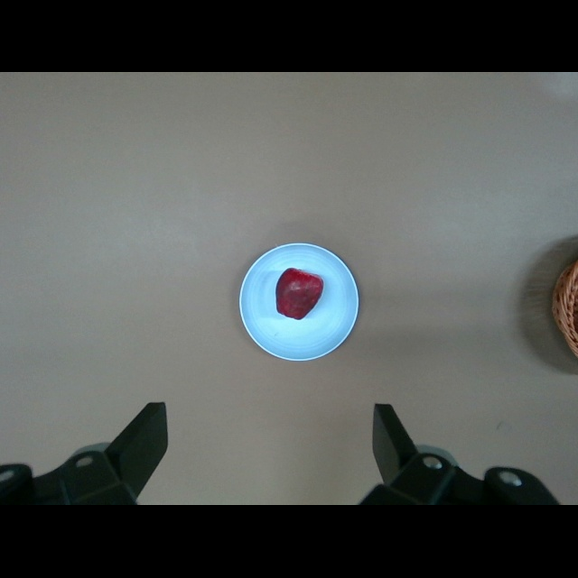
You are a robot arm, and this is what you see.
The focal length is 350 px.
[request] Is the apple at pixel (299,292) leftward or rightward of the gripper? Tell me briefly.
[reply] Right, judging by the image.
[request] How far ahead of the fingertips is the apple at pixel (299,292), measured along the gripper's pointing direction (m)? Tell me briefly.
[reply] It's 0.380 metres.
